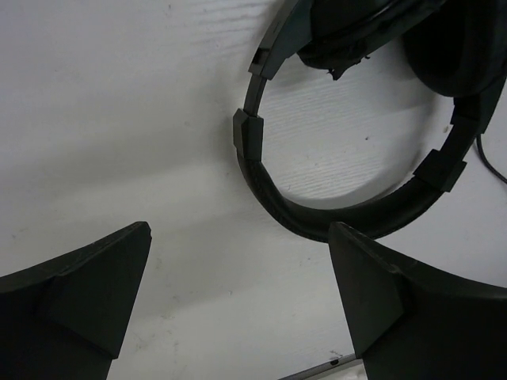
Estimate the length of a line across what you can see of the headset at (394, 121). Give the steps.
Actual size ≈ 17.4 cm
Endpoints: (233, 121), (489, 121)
Apparent size = 489 − 233 = 256 px
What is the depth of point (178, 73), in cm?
19.4
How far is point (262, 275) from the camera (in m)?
0.258
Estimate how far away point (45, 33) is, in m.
0.173
